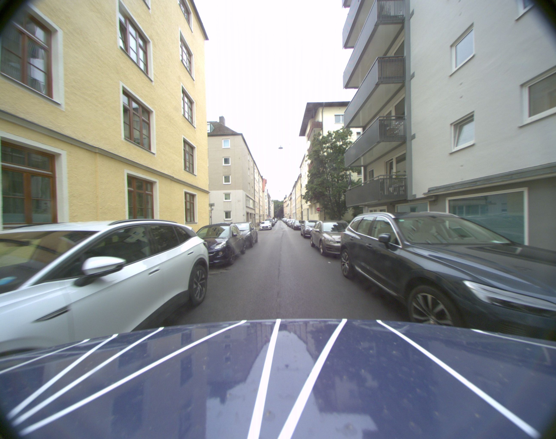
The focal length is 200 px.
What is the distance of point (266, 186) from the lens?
3130 inches

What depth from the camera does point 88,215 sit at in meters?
5.97

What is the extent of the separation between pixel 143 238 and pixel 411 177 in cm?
1037

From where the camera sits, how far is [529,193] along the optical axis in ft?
15.7

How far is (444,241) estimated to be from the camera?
386 centimetres

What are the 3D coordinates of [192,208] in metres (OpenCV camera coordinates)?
(-5.95, -0.91, 13.48)

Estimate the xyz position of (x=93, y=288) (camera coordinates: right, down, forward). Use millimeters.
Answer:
(-1546, 556, 1623)

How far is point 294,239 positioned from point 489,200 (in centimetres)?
1122

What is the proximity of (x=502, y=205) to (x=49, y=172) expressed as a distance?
1244 centimetres

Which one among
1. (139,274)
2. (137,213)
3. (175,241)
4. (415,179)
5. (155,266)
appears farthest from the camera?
(415,179)

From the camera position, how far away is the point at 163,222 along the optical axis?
969 centimetres

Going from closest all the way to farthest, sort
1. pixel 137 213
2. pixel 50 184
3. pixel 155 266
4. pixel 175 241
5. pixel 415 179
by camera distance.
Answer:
pixel 155 266 → pixel 175 241 → pixel 50 184 → pixel 137 213 → pixel 415 179

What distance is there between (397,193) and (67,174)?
12598mm

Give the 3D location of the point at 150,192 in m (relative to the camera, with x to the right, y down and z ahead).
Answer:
(-5.91, -1.34, 8.98)

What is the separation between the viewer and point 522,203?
198 inches

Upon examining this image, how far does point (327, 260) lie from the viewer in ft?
25.5

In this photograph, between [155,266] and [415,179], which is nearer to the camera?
[155,266]

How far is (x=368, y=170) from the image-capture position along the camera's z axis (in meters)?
13.5

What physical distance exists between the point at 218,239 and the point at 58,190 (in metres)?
4.86

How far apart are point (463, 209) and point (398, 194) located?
252 cm

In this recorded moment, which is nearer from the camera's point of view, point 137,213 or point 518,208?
point 518,208

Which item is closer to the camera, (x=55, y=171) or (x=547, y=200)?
(x=547, y=200)

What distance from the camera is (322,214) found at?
30.4m
